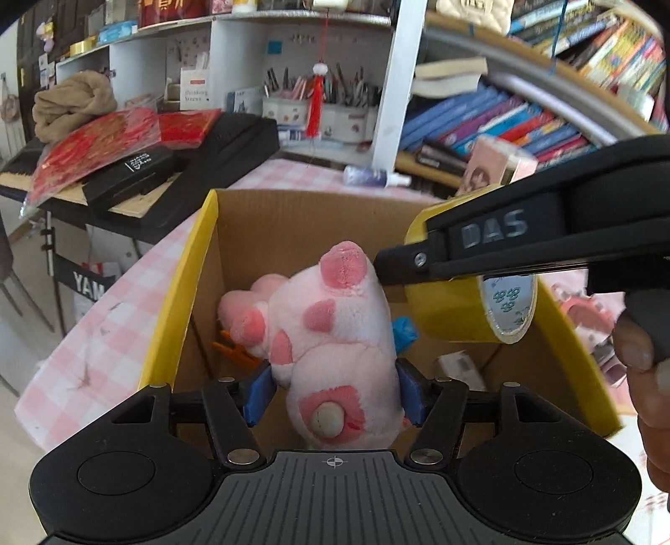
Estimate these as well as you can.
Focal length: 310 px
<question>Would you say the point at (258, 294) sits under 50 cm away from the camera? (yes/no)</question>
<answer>yes</answer>
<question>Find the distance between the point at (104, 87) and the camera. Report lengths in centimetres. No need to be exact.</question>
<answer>It's 54 cm away.</answer>
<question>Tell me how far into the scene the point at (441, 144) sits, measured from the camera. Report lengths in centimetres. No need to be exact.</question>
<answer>Maybe 53 cm.</answer>
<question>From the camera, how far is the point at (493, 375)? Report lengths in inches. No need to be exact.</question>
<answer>Approximately 9 in.</answer>
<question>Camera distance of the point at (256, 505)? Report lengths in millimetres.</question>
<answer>It's 45 mm away.</answer>
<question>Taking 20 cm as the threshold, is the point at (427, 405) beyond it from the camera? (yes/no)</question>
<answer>no</answer>
